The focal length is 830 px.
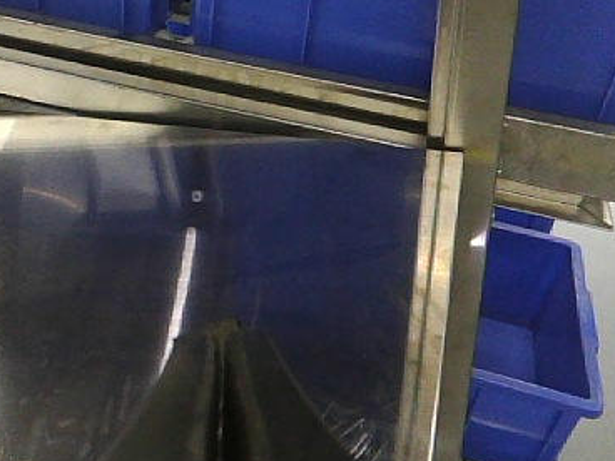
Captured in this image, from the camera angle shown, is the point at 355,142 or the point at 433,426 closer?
the point at 433,426

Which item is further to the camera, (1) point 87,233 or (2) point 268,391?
(1) point 87,233

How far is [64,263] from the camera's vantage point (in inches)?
24.35

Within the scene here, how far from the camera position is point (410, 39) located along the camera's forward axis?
812mm

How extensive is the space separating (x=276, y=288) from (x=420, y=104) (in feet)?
0.919

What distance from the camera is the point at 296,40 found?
83.6cm

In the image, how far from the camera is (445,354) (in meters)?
0.552

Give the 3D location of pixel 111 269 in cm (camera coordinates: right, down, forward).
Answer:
(-14.7, 3.0, 61.3)

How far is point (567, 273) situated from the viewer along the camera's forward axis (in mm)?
1329

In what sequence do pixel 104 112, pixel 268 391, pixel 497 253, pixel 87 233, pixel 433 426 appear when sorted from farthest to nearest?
pixel 497 253, pixel 104 112, pixel 87 233, pixel 433 426, pixel 268 391

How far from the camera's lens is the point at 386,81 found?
838mm

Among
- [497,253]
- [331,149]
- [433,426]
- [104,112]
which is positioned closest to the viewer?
[433,426]

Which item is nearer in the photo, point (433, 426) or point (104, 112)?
point (433, 426)

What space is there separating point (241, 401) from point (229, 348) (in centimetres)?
1.9

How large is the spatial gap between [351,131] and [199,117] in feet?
0.496

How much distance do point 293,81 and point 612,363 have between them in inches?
45.71

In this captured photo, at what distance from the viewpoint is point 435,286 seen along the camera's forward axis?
1.987 ft

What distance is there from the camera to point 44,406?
1.640ft

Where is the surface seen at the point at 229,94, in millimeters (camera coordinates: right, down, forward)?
(-77, -136, 814)

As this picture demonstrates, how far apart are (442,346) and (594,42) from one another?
381 mm

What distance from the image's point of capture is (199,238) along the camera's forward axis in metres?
0.650

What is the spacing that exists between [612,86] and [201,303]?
46.0cm

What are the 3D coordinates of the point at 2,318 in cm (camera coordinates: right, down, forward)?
(-21.3, 6.2, 56.5)
